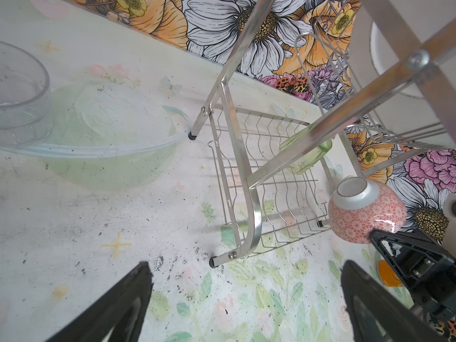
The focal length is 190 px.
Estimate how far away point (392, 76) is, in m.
0.115
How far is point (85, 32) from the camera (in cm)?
36.7
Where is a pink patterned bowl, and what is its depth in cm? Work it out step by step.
Pixel: (366, 207)
Edge pixels: (357, 243), (376, 181)
Span in pixels = sqrt((376 - 357)**2 + (243 - 181)**2) = 65 px
Physical span ~ 9.5 cm
Depth = focal length * physical span / span in pixels = 190 * 9.5 / 65 = 27.8 cm
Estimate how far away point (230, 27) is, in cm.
50.5
